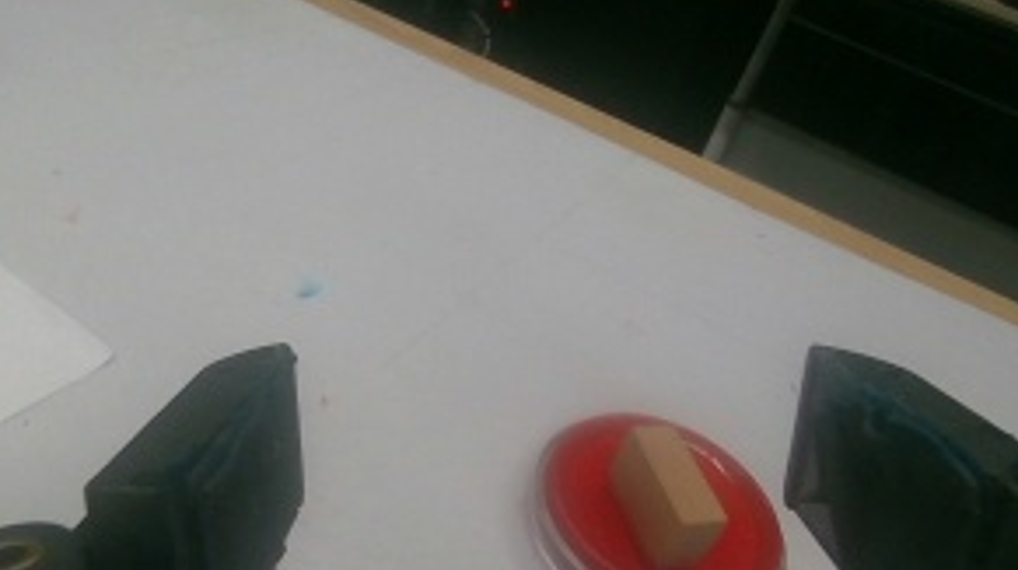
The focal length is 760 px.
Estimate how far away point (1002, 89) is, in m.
1.41
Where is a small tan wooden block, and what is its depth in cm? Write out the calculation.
Position in the image: (662, 494)
Endpoints: (632, 428), (699, 562)
Apparent size = √((699 − 632)² + (562 − 428)²) = 150 px
True size ≈ 4.2 cm
Distance from the camera = focal length × true size / apparent size = 760 × 4.2 / 150 = 21.3 cm
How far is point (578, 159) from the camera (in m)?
0.45
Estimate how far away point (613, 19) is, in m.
1.75
